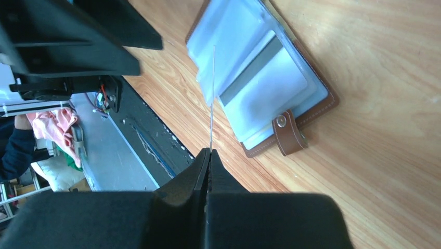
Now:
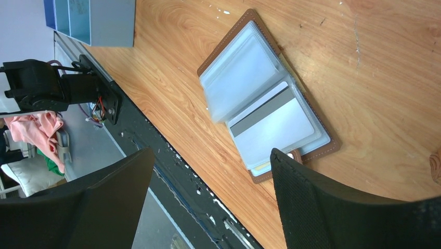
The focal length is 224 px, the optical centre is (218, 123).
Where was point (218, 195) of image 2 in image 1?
hidden
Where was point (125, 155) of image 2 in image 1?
[128, 143]
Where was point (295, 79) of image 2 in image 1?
[283, 26]
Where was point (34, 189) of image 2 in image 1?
[60, 185]
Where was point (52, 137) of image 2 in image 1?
[67, 132]
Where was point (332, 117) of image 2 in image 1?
[329, 66]
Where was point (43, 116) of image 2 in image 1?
[60, 113]
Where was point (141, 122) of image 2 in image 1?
[140, 106]
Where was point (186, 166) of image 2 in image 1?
[183, 148]
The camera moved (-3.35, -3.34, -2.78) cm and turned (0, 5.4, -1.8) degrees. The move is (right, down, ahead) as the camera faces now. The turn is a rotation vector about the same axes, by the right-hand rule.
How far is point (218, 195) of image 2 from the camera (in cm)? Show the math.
Same point in image 1: hidden, so can't triangulate
Depth ≈ 30.7 cm
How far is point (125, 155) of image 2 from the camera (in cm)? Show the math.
Same point in image 1: (128, 143)
Lens distortion: small
With the camera's turn undone = (128, 143) rotated by (0, -5.4, 1.8) degrees = (102, 141)
Parallax in x = 102 - 125 = -23 px
Pixels from centre = 102 - 218 = -116 px
Depth = (focal length × move right - pixels from centre × move ahead) / parallax = (224 × (-3.35) - (-116) × (-2.78)) / (-23) = (-750.4 - 322.48) / (-23) = -1072.88 / (-23) = 46.6 cm
